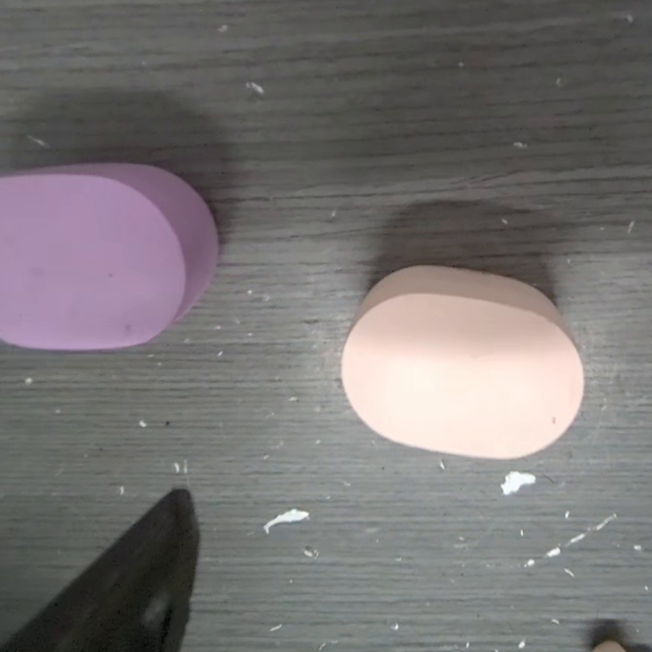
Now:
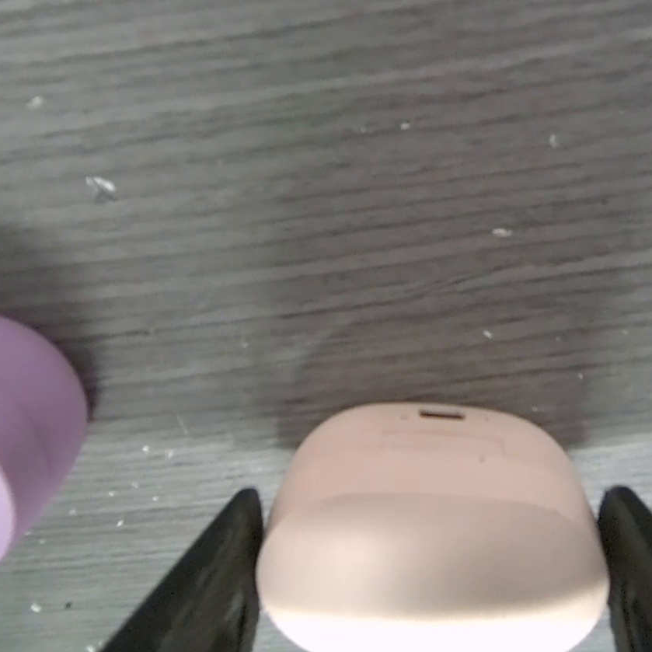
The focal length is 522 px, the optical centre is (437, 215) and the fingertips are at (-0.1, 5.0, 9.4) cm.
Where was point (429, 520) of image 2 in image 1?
[466, 322]
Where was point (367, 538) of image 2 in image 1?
[422, 334]
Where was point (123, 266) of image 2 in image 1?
[260, 147]
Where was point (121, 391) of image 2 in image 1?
[241, 243]
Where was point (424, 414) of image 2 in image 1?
[461, 271]
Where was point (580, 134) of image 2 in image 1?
[576, 79]
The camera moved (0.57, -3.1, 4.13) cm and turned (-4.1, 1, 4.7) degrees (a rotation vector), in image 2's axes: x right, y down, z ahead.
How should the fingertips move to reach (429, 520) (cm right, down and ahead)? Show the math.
Match in image 1: (466, 322)
Lens distortion: small
Corrected for the turn = (466, 322) rotated by (4.1, -1, -4.7) degrees = (464, 281)
Disparity in y = 281 - 520 = -239 px
Pixels from centre = 281 - 215 = 66 px
Depth = (focal length * move down - pixels from centre * move ahead) / disparity = (522 * (-3.1) - 66 * 4.13) / (-239) = (-1618.2 - 272.58) / (-239) = -1890.78 / (-239) = 7.9 cm
Right of the camera ≈ -0.1 cm
Down from the camera ≈ 4.3 cm
From the fingertips = (right, down, depth) - fingertips = (-0.1, 4.3, 7.9) - (-0.1, 5.0, 9.4) = (0.0, -0.7, -1.5) cm
Between the fingers? maybe
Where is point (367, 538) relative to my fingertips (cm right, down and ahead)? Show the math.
Match in image 1: (422, 334)
Lens distortion: small
Corrected for the turn = (422, 334) rotated by (4.1, -1, -4.7) degrees = (421, 297)
Disparity in y = 297 - 538 = -241 px
Pixels from centre = 297 - 215 = 82 px
Depth = (focal length * move down - pixels from centre * move ahead) / disparity = (522 * (-3.1) - 82 * 4.13) / (-241) = (-1618.2 - 338.66) / (-241) = -1956.86 / (-241) = 8.1 cm
Right of the camera ≈ -1.1 cm
Down from the camera ≈ 4.7 cm
From the fingertips = (right, down, depth) - fingertips = (-1.1, 4.7, 8.1) - (-0.1, 5.0, 9.4) = (-1.0, -0.3, -1.3) cm
Between the fingers? yes
